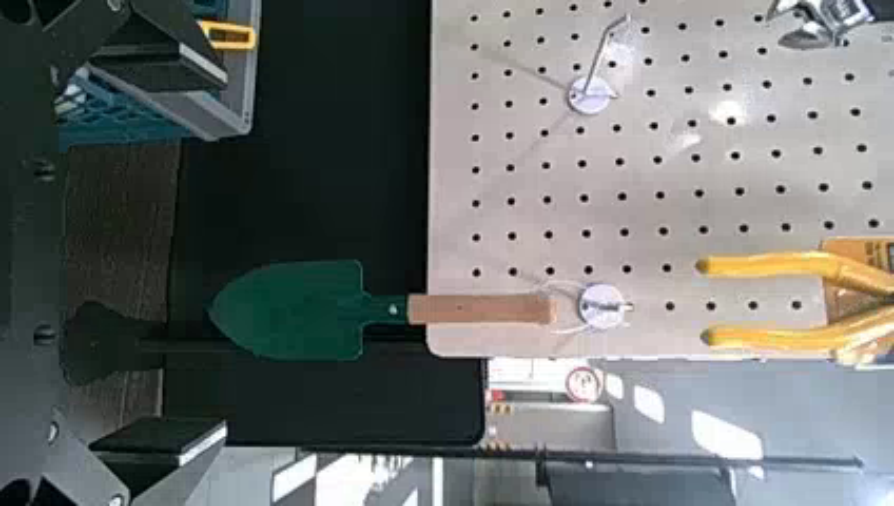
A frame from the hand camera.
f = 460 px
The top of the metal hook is 3.1 inches above the table.
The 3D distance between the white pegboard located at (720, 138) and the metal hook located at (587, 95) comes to 4.3 inches.
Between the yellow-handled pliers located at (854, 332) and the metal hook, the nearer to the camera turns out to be the yellow-handled pliers.
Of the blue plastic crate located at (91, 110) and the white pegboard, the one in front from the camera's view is the blue plastic crate.
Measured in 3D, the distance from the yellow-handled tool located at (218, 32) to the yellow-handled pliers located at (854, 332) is 16.6 inches.
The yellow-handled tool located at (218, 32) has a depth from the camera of 12.0 inches.
